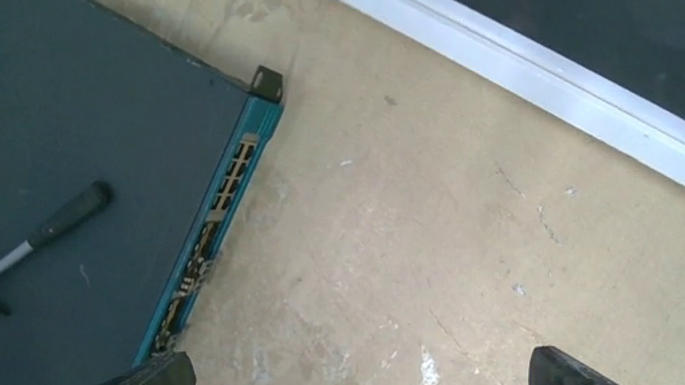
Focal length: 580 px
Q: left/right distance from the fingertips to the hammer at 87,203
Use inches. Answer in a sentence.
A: I need to move sideways to line up with the hammer at 87,203, and the move is 8.6 in left.
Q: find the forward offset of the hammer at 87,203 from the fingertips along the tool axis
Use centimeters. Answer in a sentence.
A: To be level with the hammer at 87,203, the gripper must still advance 23.9 cm.
